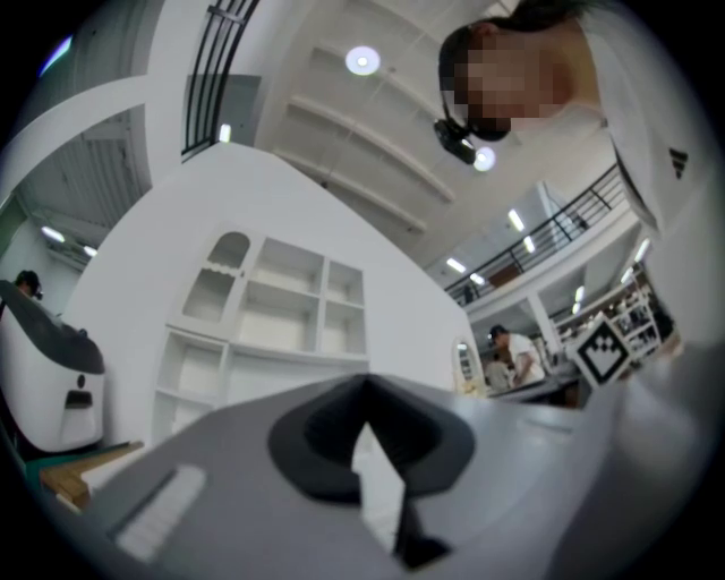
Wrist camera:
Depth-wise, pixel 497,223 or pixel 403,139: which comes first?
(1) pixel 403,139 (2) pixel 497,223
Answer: (1)
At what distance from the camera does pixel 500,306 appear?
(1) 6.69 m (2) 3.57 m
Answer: (2)
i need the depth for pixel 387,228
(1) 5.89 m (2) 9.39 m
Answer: (1)
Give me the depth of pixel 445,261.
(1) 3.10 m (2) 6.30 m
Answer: (2)
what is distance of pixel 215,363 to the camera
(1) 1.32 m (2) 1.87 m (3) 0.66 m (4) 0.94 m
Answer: (3)
